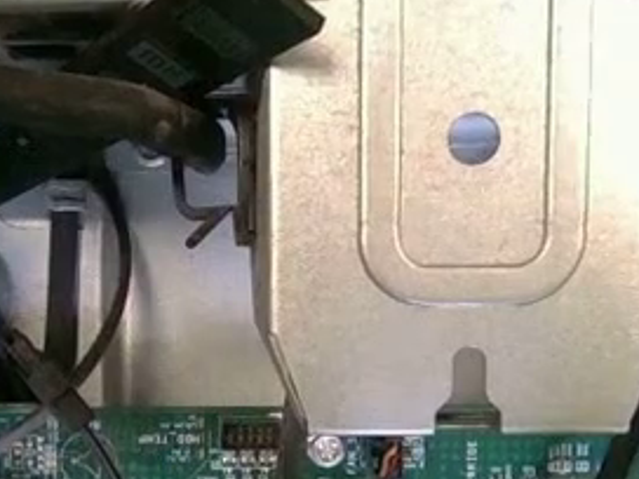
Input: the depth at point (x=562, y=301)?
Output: Point (x=562, y=301) has a depth from the camera of 11.8 centimetres.
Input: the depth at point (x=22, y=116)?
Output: Point (x=22, y=116) has a depth from the camera of 10.9 centimetres.
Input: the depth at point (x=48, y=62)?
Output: Point (x=48, y=62) has a depth from the camera of 14.1 centimetres.
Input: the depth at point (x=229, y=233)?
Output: Point (x=229, y=233) has a depth from the camera of 21.0 centimetres.
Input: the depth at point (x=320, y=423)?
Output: Point (x=320, y=423) has a depth from the camera of 11.3 centimetres.
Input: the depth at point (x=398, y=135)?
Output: Point (x=398, y=135) has a depth from the camera of 11.6 centimetres.
